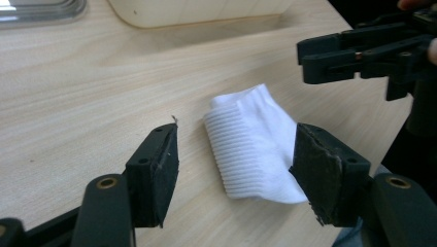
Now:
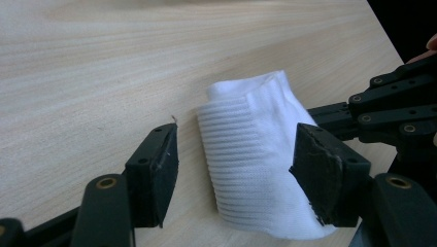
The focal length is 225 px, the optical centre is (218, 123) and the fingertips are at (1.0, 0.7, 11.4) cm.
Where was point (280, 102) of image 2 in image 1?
[261, 104]
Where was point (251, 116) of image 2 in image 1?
[241, 116]
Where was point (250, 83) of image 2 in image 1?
[240, 95]
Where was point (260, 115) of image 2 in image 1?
[247, 115]
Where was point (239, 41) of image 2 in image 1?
[234, 67]
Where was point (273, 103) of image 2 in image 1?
[256, 105]
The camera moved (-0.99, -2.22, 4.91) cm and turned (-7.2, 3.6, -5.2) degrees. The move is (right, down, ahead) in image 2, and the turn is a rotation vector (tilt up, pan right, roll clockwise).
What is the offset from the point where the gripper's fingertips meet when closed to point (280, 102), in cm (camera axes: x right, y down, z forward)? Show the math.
In image 1: (261, 104)
Lens distortion: small
Without the rotation = (261, 104) rotated by (7.2, -3.6, 5.2) degrees = (250, 79)
Parallax in x = 250 - 280 = -30 px
Pixels from centre = 250 - 218 = 32 px
Depth = (focal length × move right - pixels from centre × move ahead) / parallax = (225 × (-0.99) - 32 × 4.91) / (-30) = (-222.75 - 157.12) / (-30) = -379.87 / (-30) = 12.7 cm
Right of the camera = (x - centre x) × depth / focal length = (280 - 218) × 12.7 / 225 = 3.5 cm
Down from the camera = (y - centre y) × depth / focal length = (102 - 123) × 12.7 / 225 = -1.2 cm
Offset = (right, down, depth) - fingertips = (3.5, -1.2, 12.7) - (1.0, 0.7, 11.4) = (2.5, -1.9, 1.3) cm
Would the fingertips close on that exact spot? no
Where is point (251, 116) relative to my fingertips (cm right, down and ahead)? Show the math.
In image 1: (241, 116)
Lens distortion: small
Without the rotation = (241, 116) rotated by (7.2, -3.6, 5.2) degrees = (229, 89)
Parallax in y = 89 - 116 = -27 px
Pixels from centre = 89 - 123 = -34 px
Depth = (focal length × move down - pixels from centre × move ahead) / parallax = (225 × (-2.22) - (-34) × 4.91) / (-27) = (-499.5 - (-166.94)) / (-27) = -332.56 / (-27) = 12.3 cm
Right of the camera = (x - centre x) × depth / focal length = (251 - 218) × 12.3 / 225 = 1.8 cm
Down from the camera = (y - centre y) × depth / focal length = (116 - 123) × 12.3 / 225 = -0.4 cm
Offset = (right, down, depth) - fingertips = (1.8, -0.4, 12.3) - (1.0, 0.7, 11.4) = (0.8, -1.1, 0.9) cm
Would the fingertips close on that exact spot? maybe
